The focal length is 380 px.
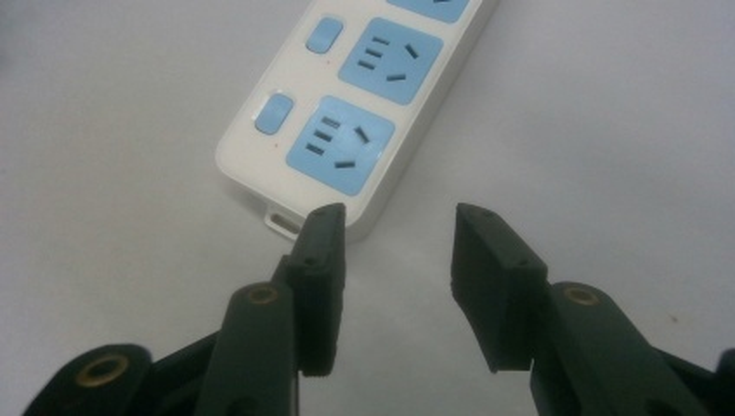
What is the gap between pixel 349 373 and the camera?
153mm

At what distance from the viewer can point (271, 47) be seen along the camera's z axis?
0.203m

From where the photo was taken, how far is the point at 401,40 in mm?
158

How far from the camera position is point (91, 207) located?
19.2cm

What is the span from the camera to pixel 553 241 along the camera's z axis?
0.509 feet

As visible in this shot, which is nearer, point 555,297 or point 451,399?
point 555,297

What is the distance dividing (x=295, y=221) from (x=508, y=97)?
113 millimetres

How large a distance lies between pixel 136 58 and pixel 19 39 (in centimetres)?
8.5

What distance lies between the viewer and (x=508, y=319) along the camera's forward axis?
2.79 inches

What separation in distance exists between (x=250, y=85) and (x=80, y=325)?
0.466 feet

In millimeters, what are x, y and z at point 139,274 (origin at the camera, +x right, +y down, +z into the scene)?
(-108, 32, 178)

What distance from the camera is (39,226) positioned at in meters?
0.194

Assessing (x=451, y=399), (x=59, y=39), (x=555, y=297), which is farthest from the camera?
(x=59, y=39)

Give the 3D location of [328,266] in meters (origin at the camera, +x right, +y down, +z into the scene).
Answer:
(-0.007, 0.011, 0.073)

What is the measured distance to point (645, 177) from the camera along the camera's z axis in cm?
15.6

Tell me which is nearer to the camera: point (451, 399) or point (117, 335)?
point (451, 399)

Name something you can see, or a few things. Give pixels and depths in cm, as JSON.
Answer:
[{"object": "strip", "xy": [347, 130], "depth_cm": 15.0}]

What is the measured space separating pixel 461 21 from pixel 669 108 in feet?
0.324
